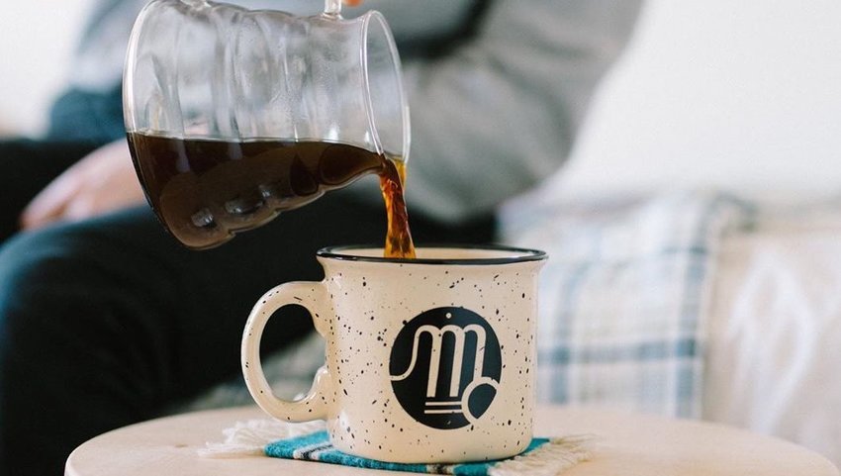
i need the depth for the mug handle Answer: It's roughly 66.5cm from the lens.
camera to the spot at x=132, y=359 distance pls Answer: 86.8cm.
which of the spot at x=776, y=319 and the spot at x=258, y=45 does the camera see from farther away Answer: The spot at x=776, y=319 is the more distant one.
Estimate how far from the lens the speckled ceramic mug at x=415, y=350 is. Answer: Close to 64.0cm.
